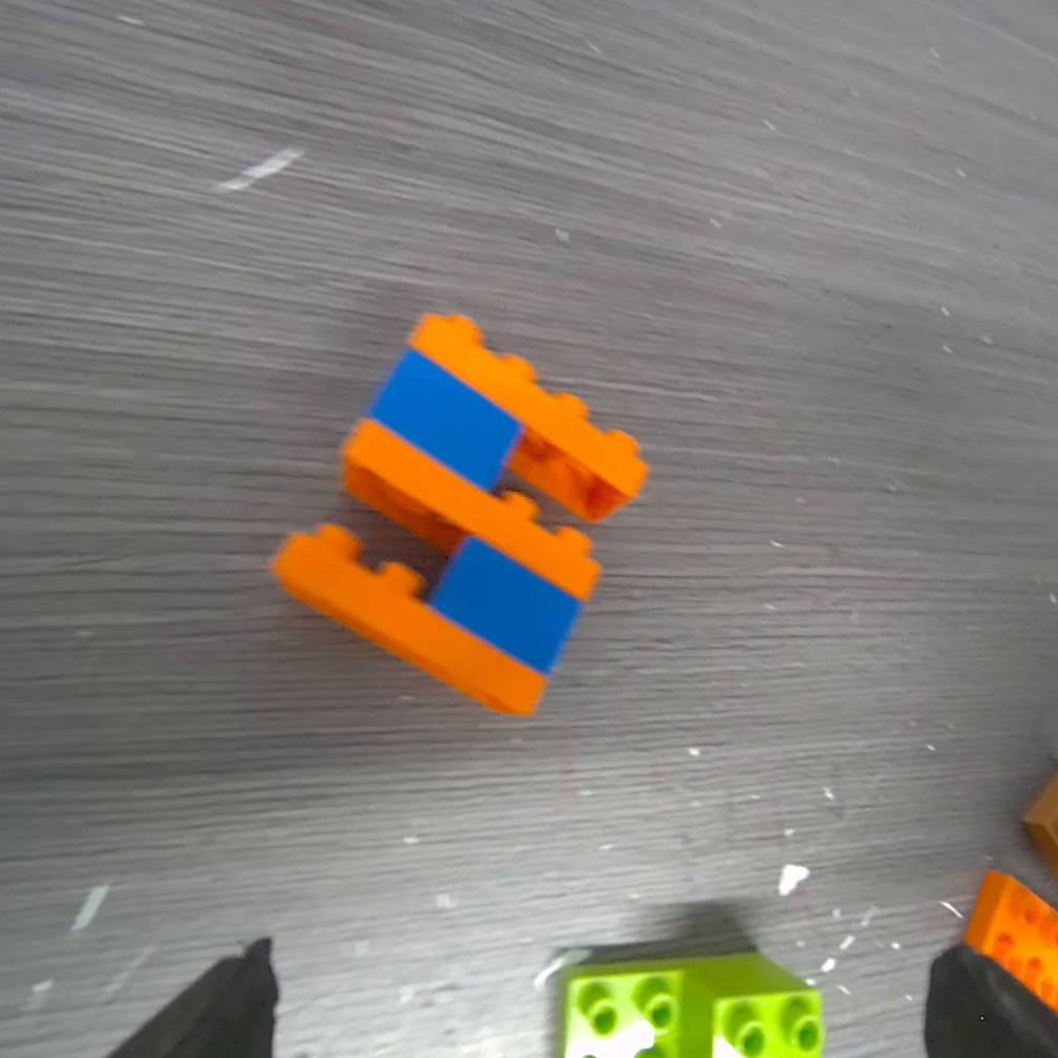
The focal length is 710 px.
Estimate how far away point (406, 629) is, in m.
0.16
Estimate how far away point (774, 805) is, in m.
0.22
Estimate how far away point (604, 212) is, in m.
0.22
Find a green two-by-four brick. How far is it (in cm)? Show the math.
Location: (701, 1034)
Edges: (563, 1049), (821, 1049)
Span in pixels = 821 - 563 = 258 px
Actual span ≈ 6.6 cm
Distance from the camera = focal length × actual span / span in pixels = 710 × 6.6 / 258 = 18.2 cm
